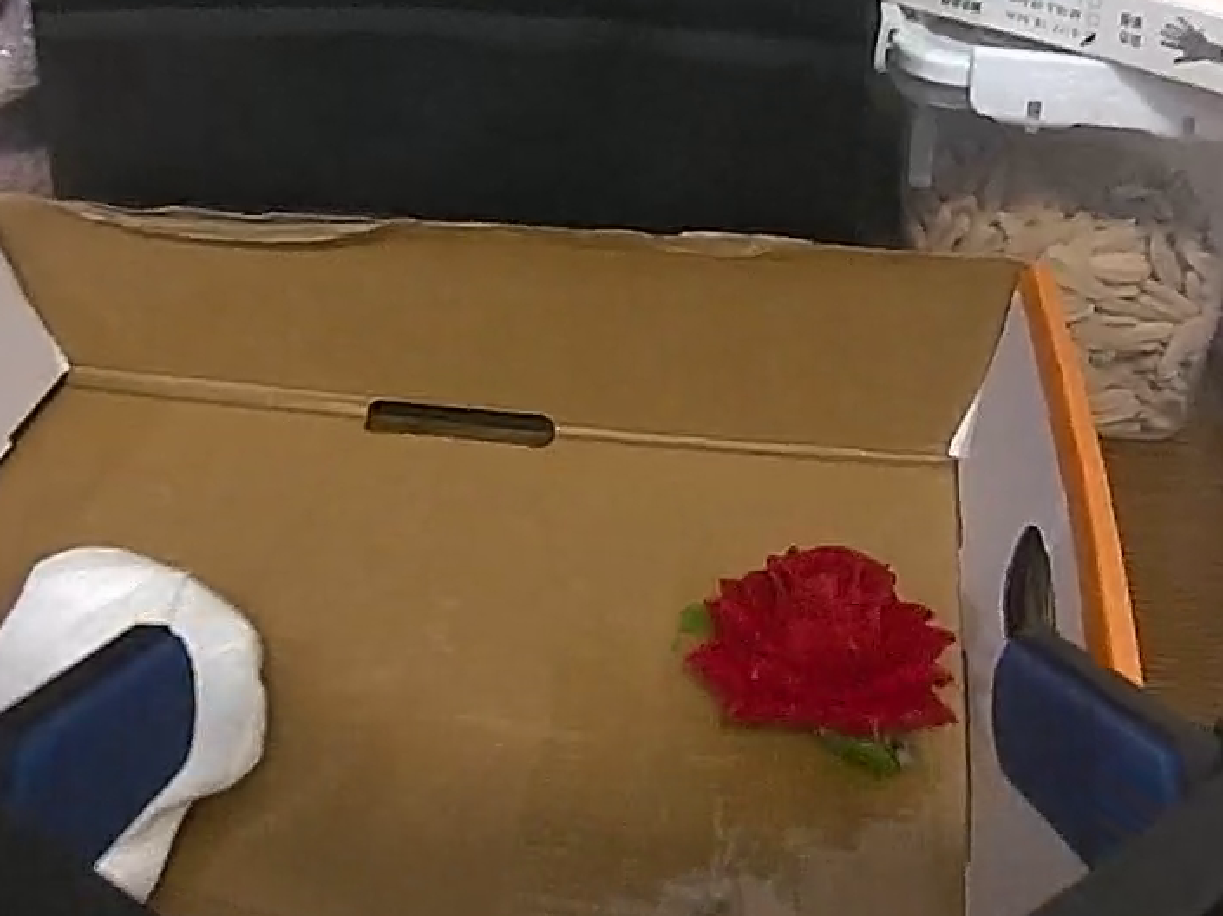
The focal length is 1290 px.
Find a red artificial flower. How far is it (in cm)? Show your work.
Position in the image: (812, 641)
Edges: (696, 644), (951, 644)
Apparent span = 951 - 696 = 255 px
Actual span ~ 5.7 cm
Depth = focal length * actual span / apparent span = 1290 * 5.7 / 255 = 28.8 cm
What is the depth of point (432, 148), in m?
0.352
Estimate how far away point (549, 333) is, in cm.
36.3
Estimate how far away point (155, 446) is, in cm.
37.9
